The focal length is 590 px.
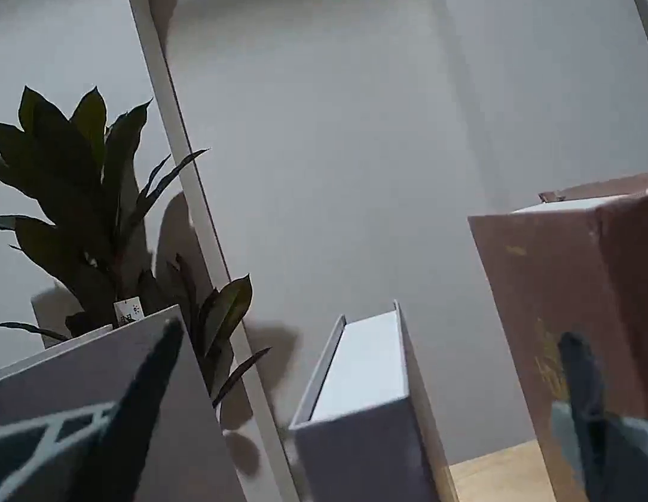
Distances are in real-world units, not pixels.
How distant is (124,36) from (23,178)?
51.6 centimetres

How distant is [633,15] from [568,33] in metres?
0.19

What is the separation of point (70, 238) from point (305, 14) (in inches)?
36.23

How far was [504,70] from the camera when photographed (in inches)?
57.38

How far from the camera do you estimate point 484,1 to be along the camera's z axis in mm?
1456

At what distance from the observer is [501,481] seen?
551 millimetres

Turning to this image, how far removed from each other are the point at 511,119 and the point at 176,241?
91.9 centimetres

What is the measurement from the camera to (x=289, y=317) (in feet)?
5.59

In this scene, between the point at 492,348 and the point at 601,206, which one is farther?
the point at 492,348

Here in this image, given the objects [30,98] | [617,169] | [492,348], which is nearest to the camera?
[30,98]

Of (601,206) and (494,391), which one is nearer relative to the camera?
(601,206)

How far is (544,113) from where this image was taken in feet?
4.77

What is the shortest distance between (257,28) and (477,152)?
73.4cm

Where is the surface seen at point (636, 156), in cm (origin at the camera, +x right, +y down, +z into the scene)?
(81.0, -24.4, 144.1)

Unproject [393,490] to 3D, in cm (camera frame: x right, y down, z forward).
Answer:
(1.6, 5.7, 13.6)

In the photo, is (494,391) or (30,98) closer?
(30,98)

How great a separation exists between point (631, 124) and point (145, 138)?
1.27m

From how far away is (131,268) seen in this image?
1494mm

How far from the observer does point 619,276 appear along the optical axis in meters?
0.13

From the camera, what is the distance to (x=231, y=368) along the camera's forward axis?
1511 millimetres

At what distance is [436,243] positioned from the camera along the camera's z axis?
1667 mm

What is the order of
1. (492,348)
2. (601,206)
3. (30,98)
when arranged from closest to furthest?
1. (601,206)
2. (30,98)
3. (492,348)

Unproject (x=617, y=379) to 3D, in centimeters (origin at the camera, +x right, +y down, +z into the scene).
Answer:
(7.4, 3.3, 14.0)
